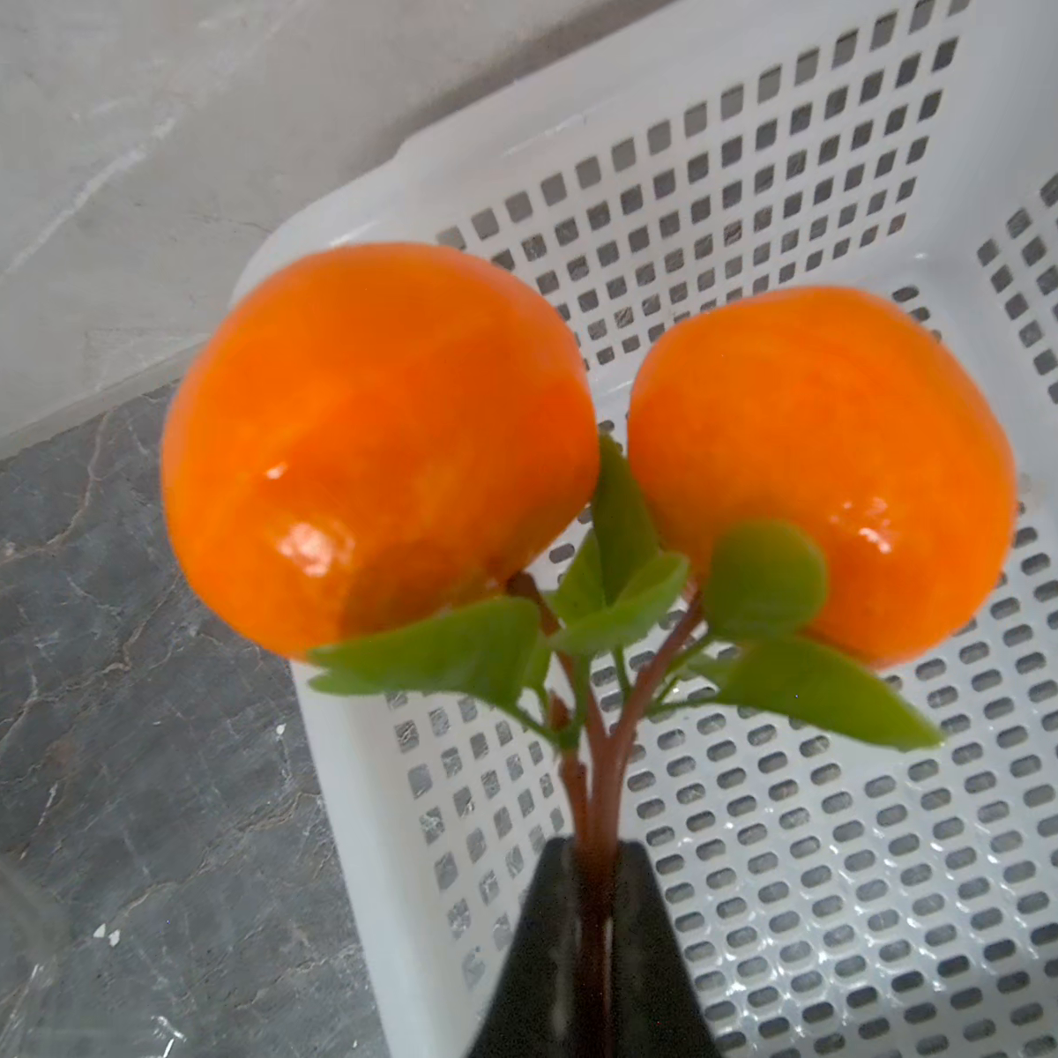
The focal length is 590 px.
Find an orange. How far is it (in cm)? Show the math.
Location: (380, 453)
Opposite edges: (164, 502), (582, 368)
Apparent size = √((582 - 164)² + (502 - 368)²) = 439 px
True size ≈ 6.7 cm
Depth = focal length · true size / apparent size = 590 · 6.7 / 439 = 9.0 cm
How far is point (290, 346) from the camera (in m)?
0.083
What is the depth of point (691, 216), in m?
0.181
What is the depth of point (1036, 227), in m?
0.190
